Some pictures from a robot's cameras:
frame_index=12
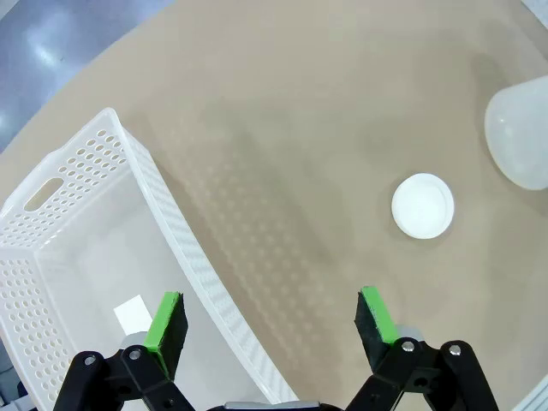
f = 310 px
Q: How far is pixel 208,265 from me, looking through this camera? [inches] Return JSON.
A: {"value_in": 9.8}
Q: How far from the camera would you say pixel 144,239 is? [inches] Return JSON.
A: {"value_in": 10.3}
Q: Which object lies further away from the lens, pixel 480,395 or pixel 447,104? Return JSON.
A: {"value": "pixel 447,104"}
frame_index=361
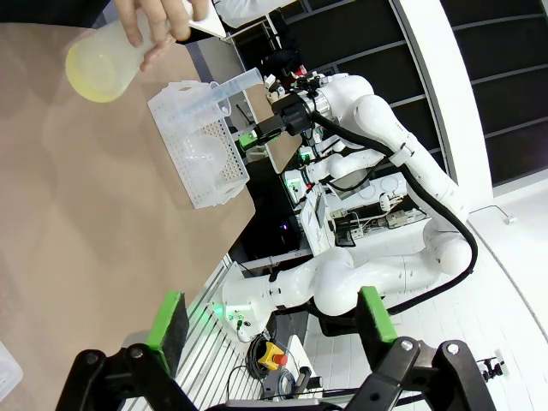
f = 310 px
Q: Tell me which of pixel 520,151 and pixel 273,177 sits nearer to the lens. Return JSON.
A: {"value": "pixel 273,177"}
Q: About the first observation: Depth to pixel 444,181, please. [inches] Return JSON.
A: {"value_in": 9.6}
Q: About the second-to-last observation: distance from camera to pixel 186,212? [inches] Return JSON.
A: {"value_in": 10.4}
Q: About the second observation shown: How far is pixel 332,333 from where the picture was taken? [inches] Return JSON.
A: {"value_in": 106.7}
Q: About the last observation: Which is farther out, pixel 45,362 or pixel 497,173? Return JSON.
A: {"value": "pixel 497,173"}
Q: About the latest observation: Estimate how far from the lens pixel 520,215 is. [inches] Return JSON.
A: {"value_in": 137.6}
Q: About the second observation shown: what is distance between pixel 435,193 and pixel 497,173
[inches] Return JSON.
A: {"value_in": 191.1}
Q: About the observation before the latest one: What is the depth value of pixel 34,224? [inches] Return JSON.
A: {"value_in": 9.5}
